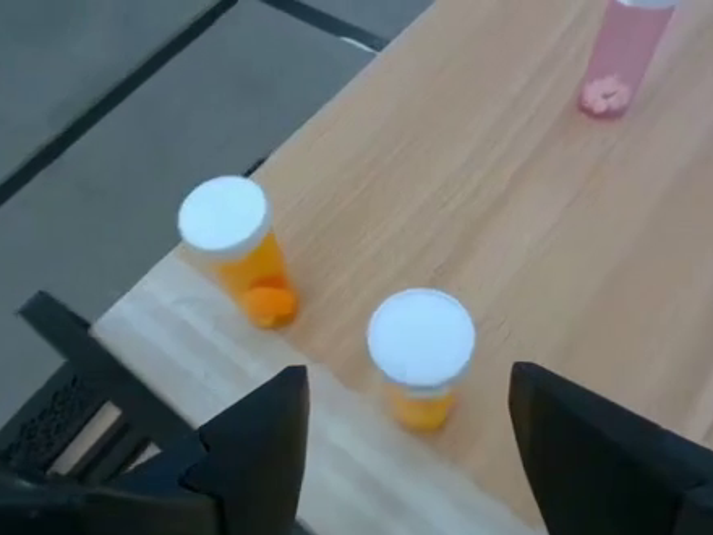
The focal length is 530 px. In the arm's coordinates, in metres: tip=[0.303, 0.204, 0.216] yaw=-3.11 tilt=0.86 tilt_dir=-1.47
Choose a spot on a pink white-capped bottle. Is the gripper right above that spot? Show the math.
Pink white-capped bottle: at (616, 75)
Where the gripper would land: (412, 467)
Gap right in the picture ≈ 0.096 m
Gap up in the picture ≈ 0.155 m
Picture right, in the arm's axes = (cos(yaw), sin(yaw)) = (cos(-3.11), sin(-3.11)) = (-1.000, -0.032)
Picture up, in the arm's axes = (-sin(yaw), cos(yaw)) = (0.032, -1.000)
Move = gap right · picture right + gap up · picture up = 0.096 · (-1.000, -0.032) + 0.155 · (0.032, -1.000) = (-0.091, -0.158) m
Target = tip + move = (0.303, 0.204) + (-0.091, -0.158) = (0.212, 0.046) m
Distance to move = √((-0.091)² + (-0.158)²) = 0.182 m
Lined up (within 0.02 m)? 0.182 ≥ 0.02, so no
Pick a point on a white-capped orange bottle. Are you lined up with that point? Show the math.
White-capped orange bottle: at (227, 208)
Where the gripper would land: (412, 467)
Gap right in the picture ≈ -0.051 m
Gap up in the picture ≈ 0.064 m
Picture right, in the arm's axes = (cos(yaw), sin(yaw)) = (cos(-3.11), sin(-3.11)) = (-1.000, -0.032)
Picture up, in the arm's axes = (-sin(yaw), cos(yaw)) = (0.032, -1.000)
Move = gap right · picture right + gap up · picture up = -0.051 · (-1.000, -0.032) + 0.064 · (0.032, -1.000) = (0.053, -0.062) m
Target = tip + move = (0.303, 0.204) + (0.053, -0.062) = (0.356, 0.142) m
Distance to move = √(0.053² + (-0.062)²) = 0.082 m
Lined up (within 0.02 m)? 0.082 ≥ 0.02, so no
